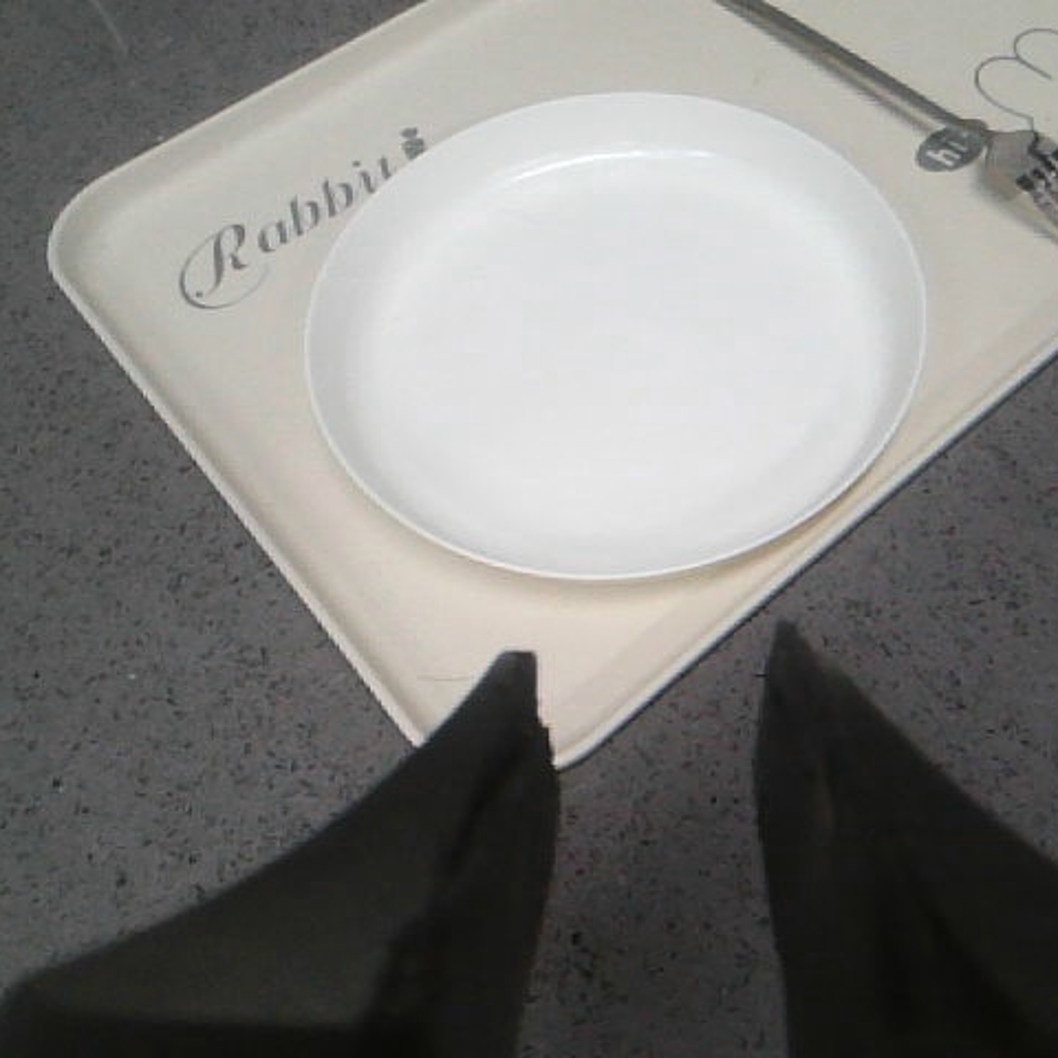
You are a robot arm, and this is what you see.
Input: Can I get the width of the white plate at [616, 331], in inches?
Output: 7.2 in.
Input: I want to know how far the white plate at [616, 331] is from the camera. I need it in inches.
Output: 13.4 in.
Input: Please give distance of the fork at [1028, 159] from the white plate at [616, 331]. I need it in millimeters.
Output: 144 mm.
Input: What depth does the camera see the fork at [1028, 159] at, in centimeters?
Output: 35.0 cm.
